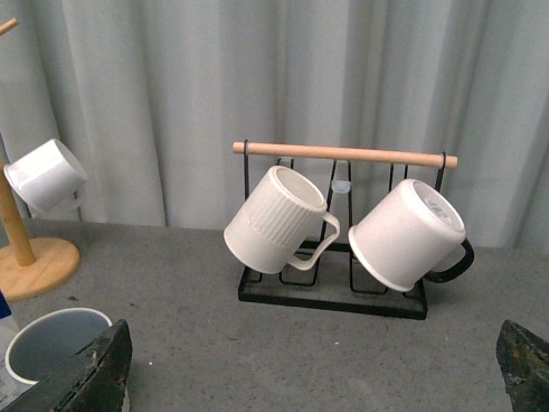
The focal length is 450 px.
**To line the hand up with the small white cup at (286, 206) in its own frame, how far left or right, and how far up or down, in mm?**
9 right, 136 down

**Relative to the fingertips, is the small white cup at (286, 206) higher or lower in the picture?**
higher

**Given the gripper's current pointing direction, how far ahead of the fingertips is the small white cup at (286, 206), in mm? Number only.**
331

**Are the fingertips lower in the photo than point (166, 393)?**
no

